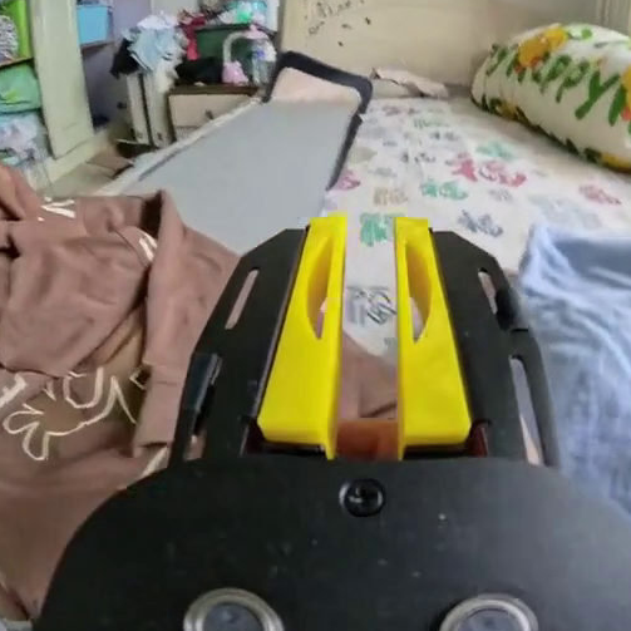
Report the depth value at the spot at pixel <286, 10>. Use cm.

176.1cm or so.

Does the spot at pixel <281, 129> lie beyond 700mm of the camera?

Yep

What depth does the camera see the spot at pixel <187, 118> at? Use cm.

Maybe 191.4cm.

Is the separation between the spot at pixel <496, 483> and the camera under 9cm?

Yep

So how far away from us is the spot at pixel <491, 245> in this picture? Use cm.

Estimated at 55.8cm.

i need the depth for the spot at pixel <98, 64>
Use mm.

About 2206mm.

